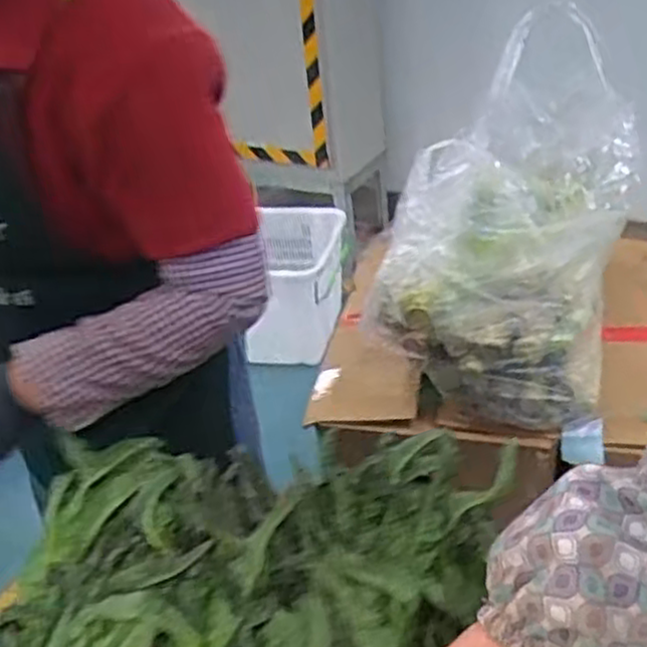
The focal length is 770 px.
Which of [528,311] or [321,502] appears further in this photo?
[528,311]

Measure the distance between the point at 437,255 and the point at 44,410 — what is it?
0.595 meters

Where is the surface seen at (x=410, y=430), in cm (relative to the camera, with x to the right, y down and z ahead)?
(14.2, 17.5, 125.1)

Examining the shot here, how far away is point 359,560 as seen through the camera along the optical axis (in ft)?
1.945

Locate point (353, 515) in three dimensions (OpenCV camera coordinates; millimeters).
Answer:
(24, 155, 618)

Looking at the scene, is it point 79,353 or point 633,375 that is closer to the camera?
point 79,353

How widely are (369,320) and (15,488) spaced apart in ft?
3.128

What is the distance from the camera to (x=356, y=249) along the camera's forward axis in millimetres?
2535

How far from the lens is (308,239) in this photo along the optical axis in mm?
2564

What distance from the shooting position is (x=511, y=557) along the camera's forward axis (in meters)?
0.414

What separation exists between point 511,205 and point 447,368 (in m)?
0.268

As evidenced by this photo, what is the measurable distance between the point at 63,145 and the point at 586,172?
2.737ft

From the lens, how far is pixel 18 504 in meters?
1.736

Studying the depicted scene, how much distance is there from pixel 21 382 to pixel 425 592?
43.2cm

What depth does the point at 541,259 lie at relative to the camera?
45.51 inches

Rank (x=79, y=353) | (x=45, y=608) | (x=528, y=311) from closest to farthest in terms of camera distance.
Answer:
(x=45, y=608) → (x=79, y=353) → (x=528, y=311)

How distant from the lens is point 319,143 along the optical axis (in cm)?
245.5

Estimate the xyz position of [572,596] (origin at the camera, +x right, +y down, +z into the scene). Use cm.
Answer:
(12.5, 13.7, 37.9)

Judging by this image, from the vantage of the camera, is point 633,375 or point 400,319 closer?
point 400,319

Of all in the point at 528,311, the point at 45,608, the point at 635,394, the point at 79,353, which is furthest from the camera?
the point at 635,394

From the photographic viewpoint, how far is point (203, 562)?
25.71 inches

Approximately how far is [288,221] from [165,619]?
80.39 inches

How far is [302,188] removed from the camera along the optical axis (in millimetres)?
2676
